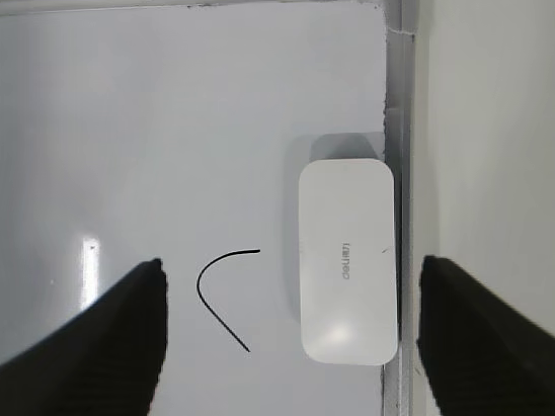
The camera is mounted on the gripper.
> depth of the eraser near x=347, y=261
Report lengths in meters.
About 0.339 m.
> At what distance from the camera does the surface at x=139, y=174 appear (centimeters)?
About 37.5 cm.
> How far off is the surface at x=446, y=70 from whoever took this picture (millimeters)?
About 332 mm.
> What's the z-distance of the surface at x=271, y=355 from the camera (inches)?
About 14.1 in.
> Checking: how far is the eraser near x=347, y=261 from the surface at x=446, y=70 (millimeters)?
About 147 mm.
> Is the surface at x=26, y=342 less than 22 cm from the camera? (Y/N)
N.
